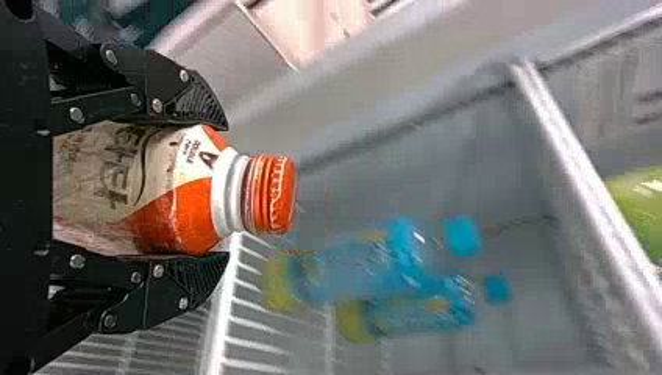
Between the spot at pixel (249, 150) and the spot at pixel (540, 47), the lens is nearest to the spot at pixel (540, 47).
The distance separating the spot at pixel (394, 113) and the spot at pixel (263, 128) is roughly 0.134 m.
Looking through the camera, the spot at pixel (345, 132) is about 0.348 m away.
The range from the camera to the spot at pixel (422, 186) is 0.425 m.
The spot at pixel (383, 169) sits 0.396 m from the camera.
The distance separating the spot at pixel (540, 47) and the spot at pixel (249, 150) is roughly 0.291 m.
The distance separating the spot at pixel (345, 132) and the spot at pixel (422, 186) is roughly 0.137 m.
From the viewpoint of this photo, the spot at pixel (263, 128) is 0.350 m away.
